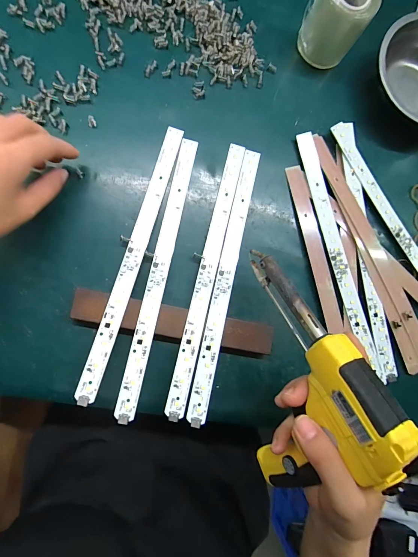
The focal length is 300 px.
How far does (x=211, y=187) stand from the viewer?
1.066 ft

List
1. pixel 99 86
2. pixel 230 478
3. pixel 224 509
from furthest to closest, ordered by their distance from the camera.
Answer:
pixel 230 478 > pixel 224 509 > pixel 99 86

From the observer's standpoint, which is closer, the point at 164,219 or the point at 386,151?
the point at 164,219

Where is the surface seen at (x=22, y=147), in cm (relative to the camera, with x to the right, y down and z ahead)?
(-14.0, -9.9, 22.6)

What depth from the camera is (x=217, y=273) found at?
307 mm

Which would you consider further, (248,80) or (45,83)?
(248,80)

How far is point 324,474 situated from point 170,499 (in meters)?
0.17

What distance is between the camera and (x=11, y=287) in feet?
0.95

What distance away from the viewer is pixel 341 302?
1.081ft

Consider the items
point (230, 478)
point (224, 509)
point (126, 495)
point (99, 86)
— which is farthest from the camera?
point (230, 478)

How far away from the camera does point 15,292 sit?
290mm

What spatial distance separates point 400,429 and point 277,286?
0.12m

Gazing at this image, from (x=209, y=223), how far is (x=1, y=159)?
7.23 inches

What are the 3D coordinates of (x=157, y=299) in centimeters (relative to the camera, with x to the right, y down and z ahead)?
(-5.0, 2.0, 29.2)

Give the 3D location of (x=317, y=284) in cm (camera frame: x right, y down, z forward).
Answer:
(11.7, 0.6, 32.4)

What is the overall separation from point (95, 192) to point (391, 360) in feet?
1.18

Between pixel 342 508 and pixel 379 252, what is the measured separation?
0.25 m

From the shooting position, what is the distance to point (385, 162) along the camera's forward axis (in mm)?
364

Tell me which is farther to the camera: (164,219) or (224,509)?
(224,509)

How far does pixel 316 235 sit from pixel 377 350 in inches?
5.51

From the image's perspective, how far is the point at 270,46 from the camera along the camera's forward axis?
0.35 m

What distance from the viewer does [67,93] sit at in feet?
1.01

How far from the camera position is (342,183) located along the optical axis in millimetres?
336
